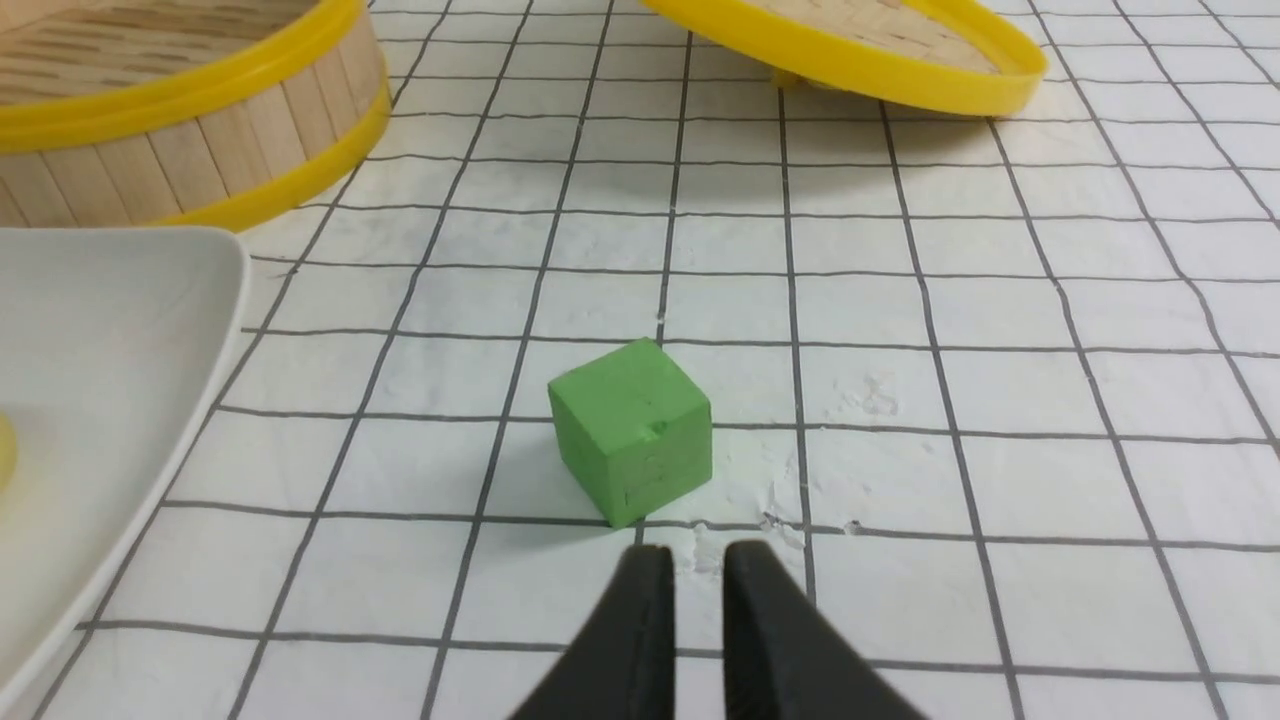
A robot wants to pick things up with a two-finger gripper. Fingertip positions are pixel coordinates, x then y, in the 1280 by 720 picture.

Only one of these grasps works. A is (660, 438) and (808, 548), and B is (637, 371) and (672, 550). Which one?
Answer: B

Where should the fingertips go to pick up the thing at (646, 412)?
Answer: [[535, 412], [677, 545]]

